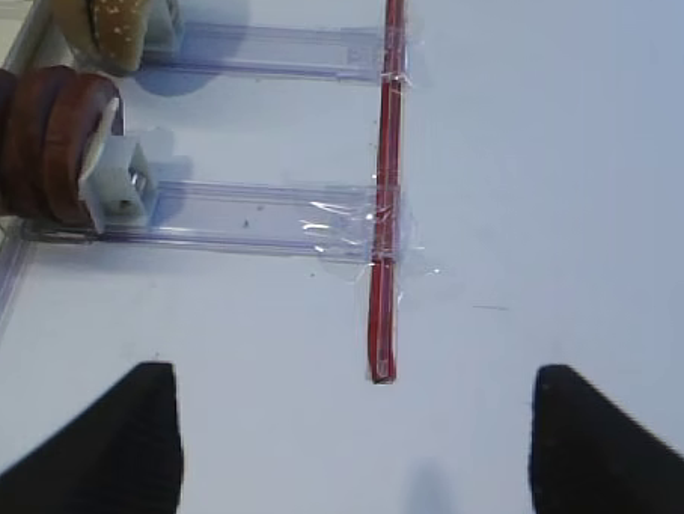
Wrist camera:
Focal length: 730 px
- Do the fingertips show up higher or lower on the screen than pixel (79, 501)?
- Higher.
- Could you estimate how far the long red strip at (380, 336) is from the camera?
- 31.1 cm.
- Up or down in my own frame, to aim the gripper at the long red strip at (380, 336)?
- Down.
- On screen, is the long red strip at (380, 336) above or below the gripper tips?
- Above.
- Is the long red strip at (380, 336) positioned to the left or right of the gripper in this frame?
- Right.
